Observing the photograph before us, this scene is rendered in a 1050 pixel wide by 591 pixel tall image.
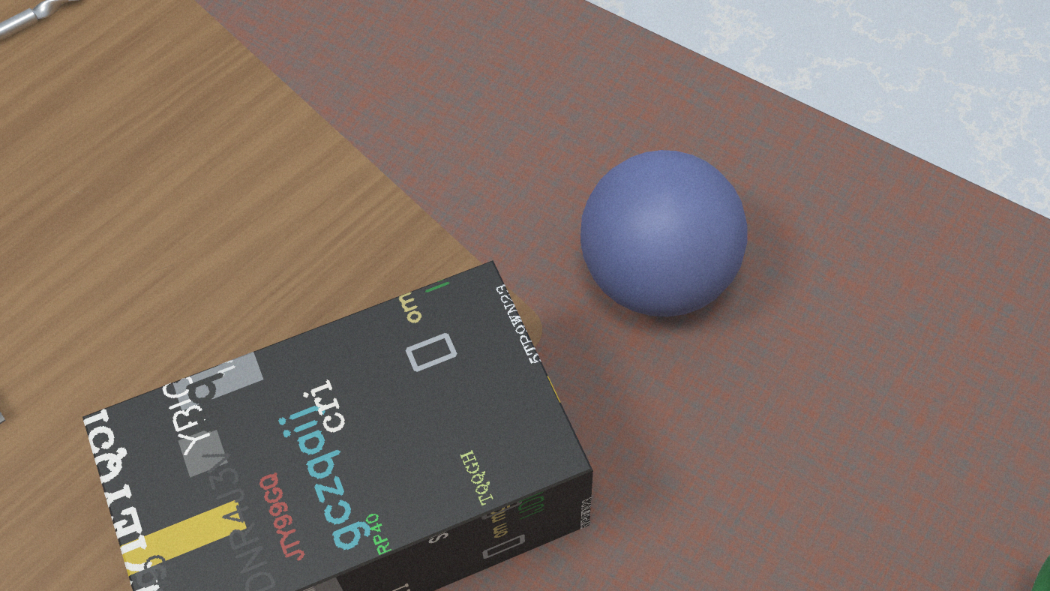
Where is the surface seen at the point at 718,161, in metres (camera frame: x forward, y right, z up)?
(0.589, 0.086, 0.059)

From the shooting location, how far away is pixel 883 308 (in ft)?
1.817

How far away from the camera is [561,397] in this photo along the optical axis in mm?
539

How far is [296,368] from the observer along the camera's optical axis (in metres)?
0.478

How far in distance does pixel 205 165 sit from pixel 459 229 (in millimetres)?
119

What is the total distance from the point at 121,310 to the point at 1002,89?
52.45 inches

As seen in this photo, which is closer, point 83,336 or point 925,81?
point 83,336

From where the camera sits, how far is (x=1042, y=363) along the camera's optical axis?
0.541 meters

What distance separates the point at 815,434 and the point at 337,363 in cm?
19.2

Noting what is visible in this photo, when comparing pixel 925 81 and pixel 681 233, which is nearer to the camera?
pixel 681 233

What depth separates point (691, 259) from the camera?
0.504 meters

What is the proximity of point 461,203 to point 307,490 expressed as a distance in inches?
6.75

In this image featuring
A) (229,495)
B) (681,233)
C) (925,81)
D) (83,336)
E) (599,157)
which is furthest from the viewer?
(925,81)

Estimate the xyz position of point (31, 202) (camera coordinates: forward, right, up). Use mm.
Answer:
(587, -218, 41)

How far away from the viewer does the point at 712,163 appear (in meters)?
0.589

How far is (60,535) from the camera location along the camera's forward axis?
0.516 m

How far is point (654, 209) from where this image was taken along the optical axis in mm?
502

